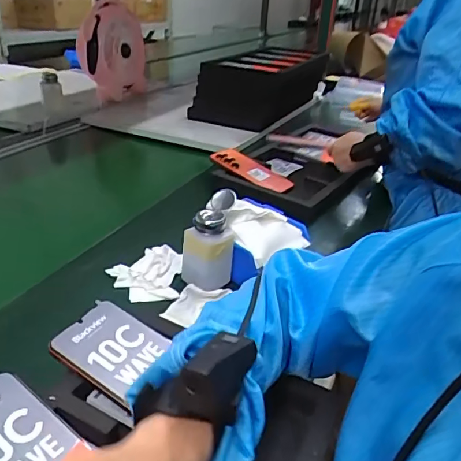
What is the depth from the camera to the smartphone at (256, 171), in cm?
93.0
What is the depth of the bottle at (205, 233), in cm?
61.2
